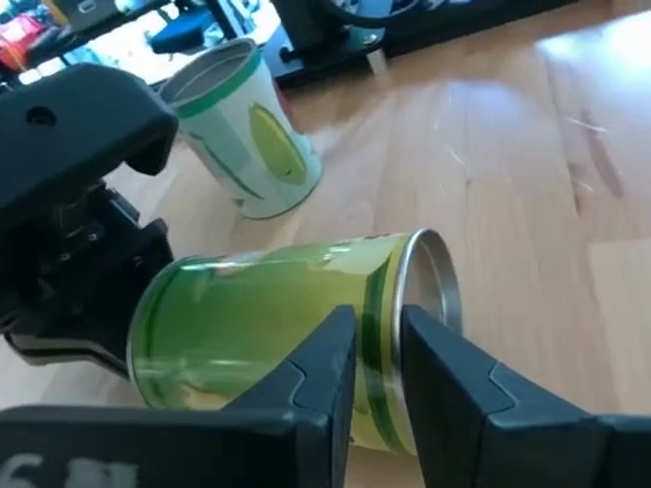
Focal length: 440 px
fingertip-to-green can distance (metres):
0.047
